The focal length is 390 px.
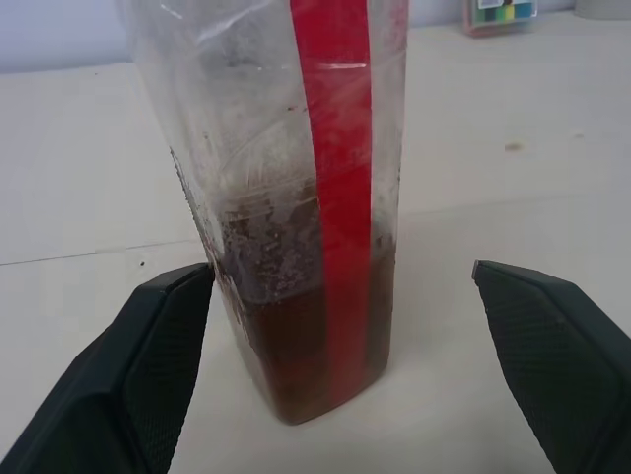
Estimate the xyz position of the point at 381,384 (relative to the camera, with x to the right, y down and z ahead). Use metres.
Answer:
(0.021, 0.048, 0.127)

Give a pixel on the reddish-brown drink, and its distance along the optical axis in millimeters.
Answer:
(282,345), 99 millimeters

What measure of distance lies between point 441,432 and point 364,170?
0.258 ft

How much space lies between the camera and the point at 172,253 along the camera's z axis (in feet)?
0.626

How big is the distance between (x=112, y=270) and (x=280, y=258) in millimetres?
134

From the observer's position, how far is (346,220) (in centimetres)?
8.7

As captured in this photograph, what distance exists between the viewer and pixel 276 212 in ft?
0.266

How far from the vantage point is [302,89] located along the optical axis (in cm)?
7.0

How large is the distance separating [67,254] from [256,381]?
0.136m

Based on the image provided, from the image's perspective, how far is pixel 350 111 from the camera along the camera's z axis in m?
0.075

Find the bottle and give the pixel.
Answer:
(256, 149)

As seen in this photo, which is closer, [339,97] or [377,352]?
[339,97]

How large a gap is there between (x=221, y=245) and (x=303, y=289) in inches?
0.85

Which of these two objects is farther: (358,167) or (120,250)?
(120,250)

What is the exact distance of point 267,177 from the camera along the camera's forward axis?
3.05 inches

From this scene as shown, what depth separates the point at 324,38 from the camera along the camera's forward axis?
0.067 meters

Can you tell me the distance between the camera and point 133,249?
0.196 m

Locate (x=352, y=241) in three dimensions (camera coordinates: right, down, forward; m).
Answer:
(0.008, 0.001, 0.091)

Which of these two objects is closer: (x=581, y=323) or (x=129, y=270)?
(x=581, y=323)
